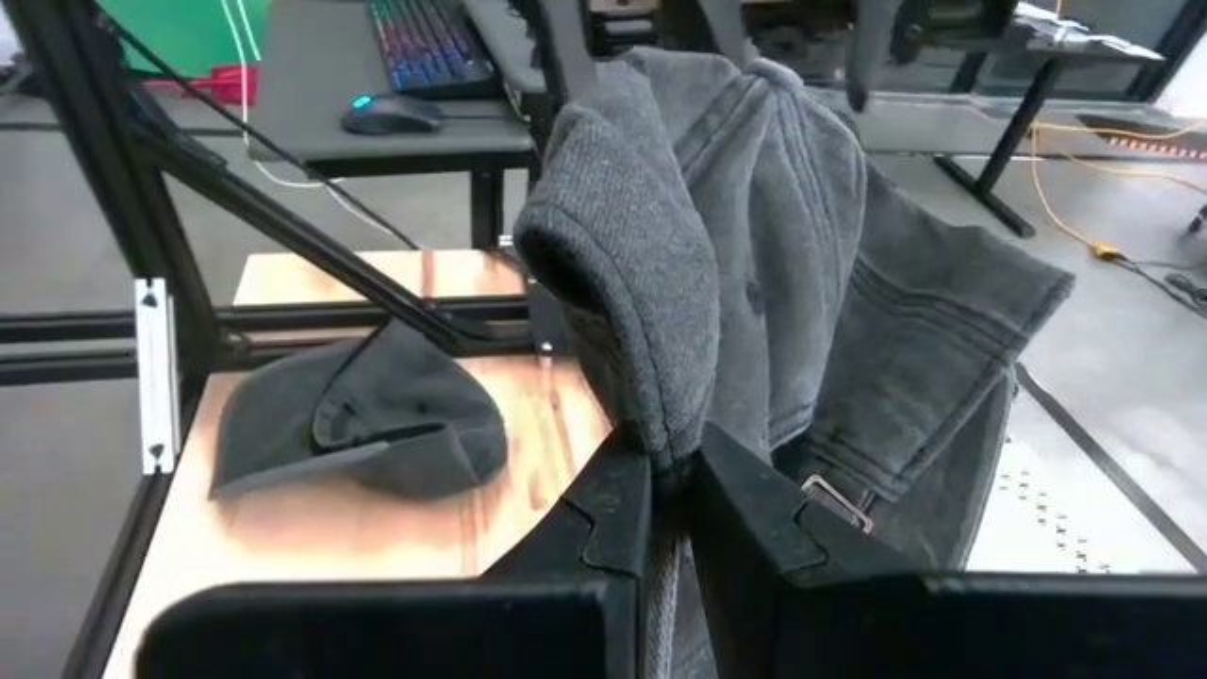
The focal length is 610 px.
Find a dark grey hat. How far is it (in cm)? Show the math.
Pixel: (366, 408)
Opposite edges: (225, 410), (496, 410)
Span in the image = 496 − 225 = 271 px
Actual span ≈ 22.1 cm
Distance = focal length × actual span / span in the image = 610 × 22.1 / 271 = 49.7 cm
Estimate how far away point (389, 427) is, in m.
0.525
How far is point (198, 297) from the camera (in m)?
0.510
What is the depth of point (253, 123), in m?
0.775
